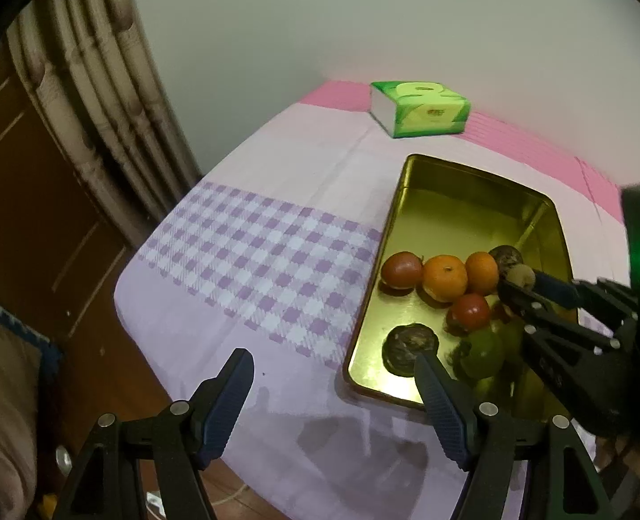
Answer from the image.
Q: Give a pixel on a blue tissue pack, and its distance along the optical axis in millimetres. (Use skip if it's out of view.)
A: skip
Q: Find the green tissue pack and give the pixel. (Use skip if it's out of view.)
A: (421, 109)
